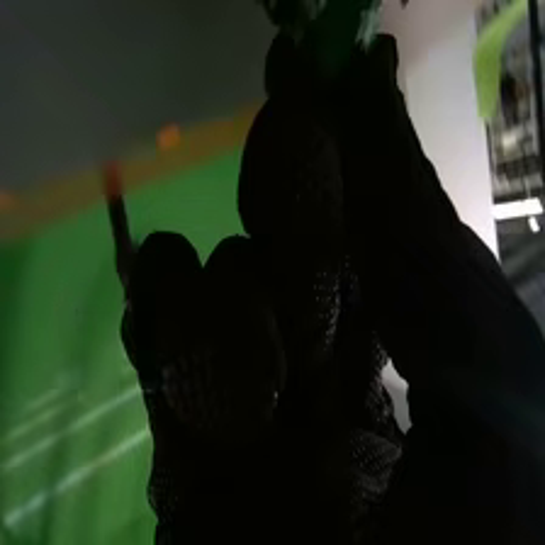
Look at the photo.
### The spot at pixel [98, 456] is less than 51 centimetres from camera, true? Yes or no?
no

### The spot at pixel [42, 405] is less than 300 centimetres from camera, true? Yes or no?
yes

### The spot at pixel [79, 524] is less than 67 centimetres from camera, true? Yes or no?
no

